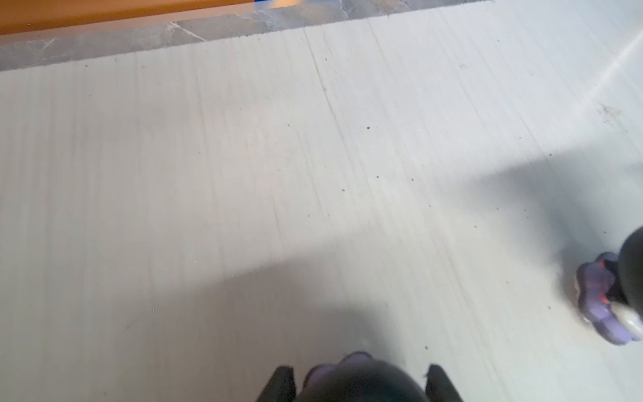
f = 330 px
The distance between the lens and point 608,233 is 128 mm.
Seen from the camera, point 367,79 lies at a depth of 160 mm.
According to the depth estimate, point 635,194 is 136 mm from the camera.
